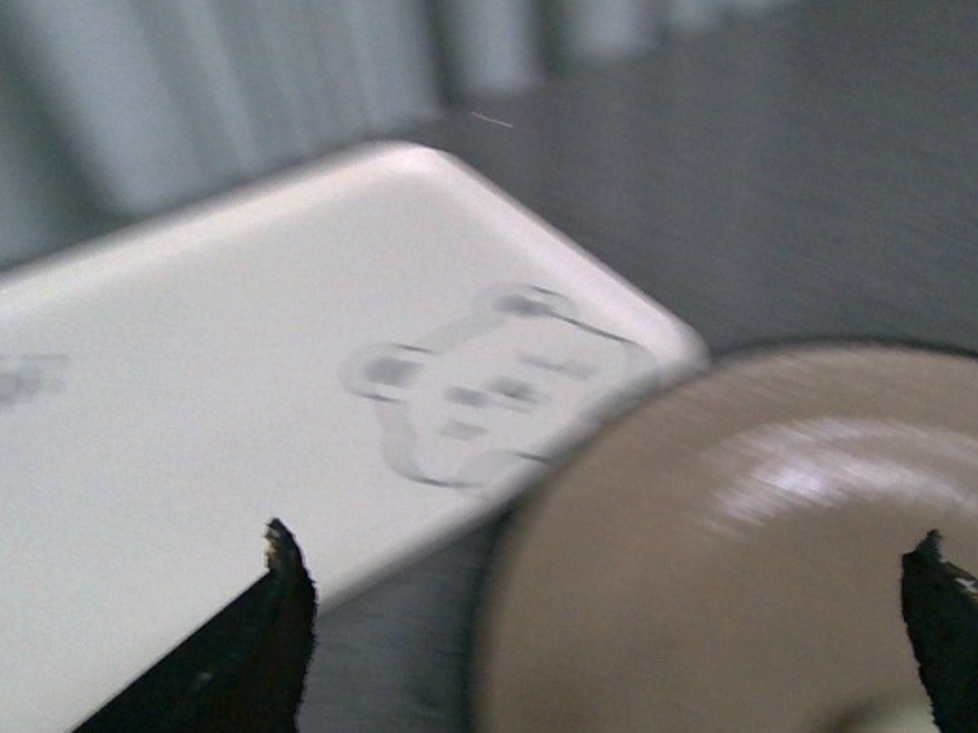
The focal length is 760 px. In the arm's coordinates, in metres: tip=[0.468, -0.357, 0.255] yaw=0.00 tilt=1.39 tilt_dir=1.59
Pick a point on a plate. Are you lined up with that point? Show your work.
Plate: pixel (688, 625)
Where the gripper would land if lowered vertically: below the picture
Gap right in the picture: about 0.027 m
Gap up in the picture: about 0.062 m
Picture right, in the arm's axes = (cos(yaw), sin(yaw)) = (cos(0.00), sin(0.00)) = (1.000, 0.000)
Picture up, in the arm's axes = (-sin(yaw), cos(yaw)) = (0.000, 1.000)
Move = gap right * picture right + gap up * picture up = 0.027 * (1.000, 0.000) + 0.062 * (0.000, 1.000) = (0.027, 0.062) m
Target = tip + move = (0.468, -0.357) + (0.027, 0.062) = (0.495, -0.295) m
Distance to move = sqrt(0.027^2 + 0.062^2) = 0.068 m
Lined up (within 0.02 m)? 0.068 >= 0.02, so no
